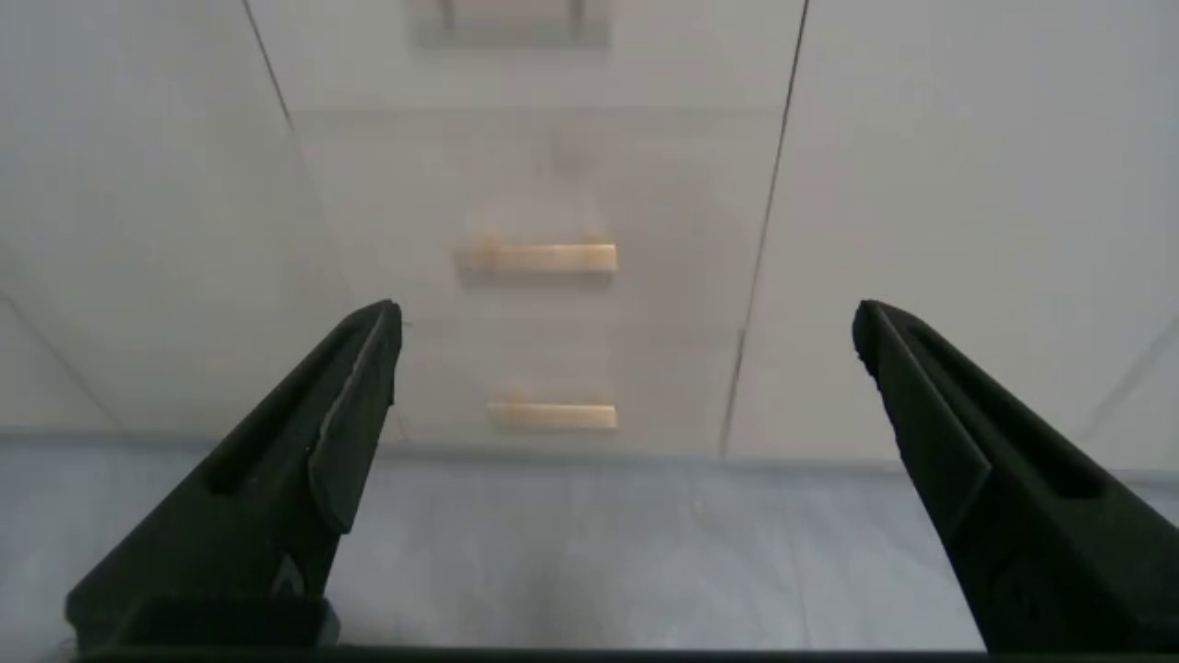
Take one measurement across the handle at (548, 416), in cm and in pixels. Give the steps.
Physical size ≈ 13.9 cm
Endpoints: (490, 416), (616, 416)
Size in pixels = 616 - 490 = 126 px
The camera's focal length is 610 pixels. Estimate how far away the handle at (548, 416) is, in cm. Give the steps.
Depth = focal length · physical size / size in pixels = 610 · 13.9 / 126 = 67.3 cm
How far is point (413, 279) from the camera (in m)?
0.551
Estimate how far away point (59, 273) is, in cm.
58.6
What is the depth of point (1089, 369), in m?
0.583
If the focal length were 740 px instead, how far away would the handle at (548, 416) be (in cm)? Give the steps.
Depth = focal length · physical size / size in pixels = 740 · 13.9 / 126 = 81.6 cm
